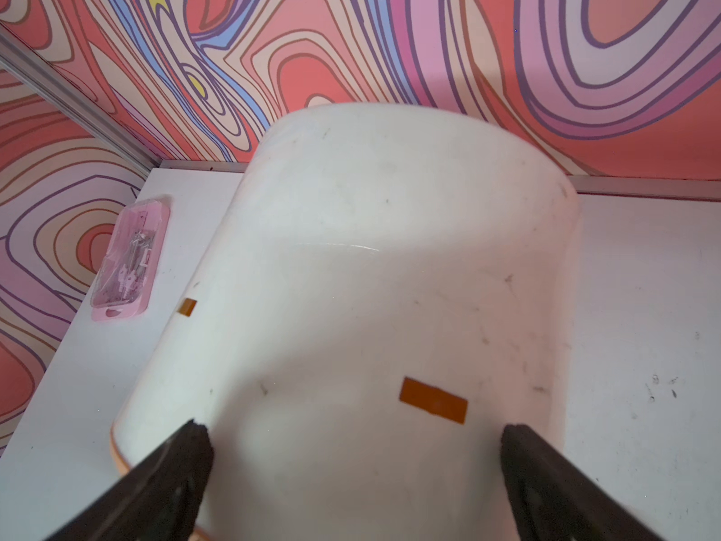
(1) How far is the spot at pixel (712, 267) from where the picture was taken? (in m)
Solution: Roughly 0.286 m
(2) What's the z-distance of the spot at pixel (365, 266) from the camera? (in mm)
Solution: Roughly 113 mm
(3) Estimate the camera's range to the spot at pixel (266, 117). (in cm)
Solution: Roughly 45.1 cm
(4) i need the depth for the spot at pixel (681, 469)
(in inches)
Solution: Roughly 9.7 in
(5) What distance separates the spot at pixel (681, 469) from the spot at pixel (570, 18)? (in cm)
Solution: Roughly 35.4 cm
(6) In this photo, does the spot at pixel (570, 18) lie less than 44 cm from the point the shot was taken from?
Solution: Yes
